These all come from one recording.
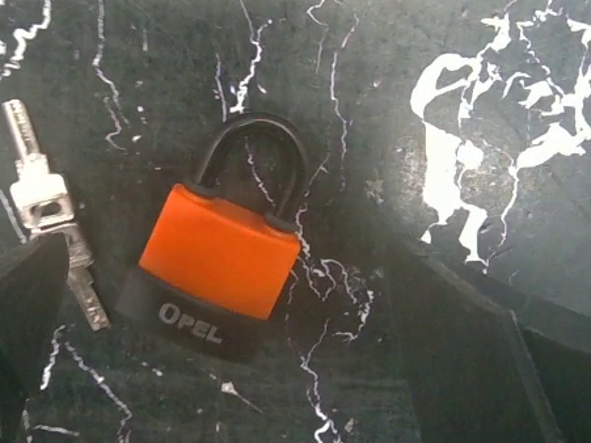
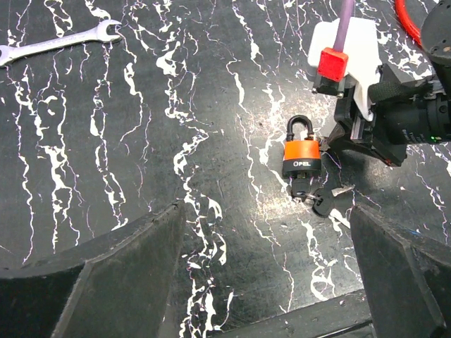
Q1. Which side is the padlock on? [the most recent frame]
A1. Right.

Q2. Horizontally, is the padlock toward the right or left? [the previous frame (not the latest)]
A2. Left.

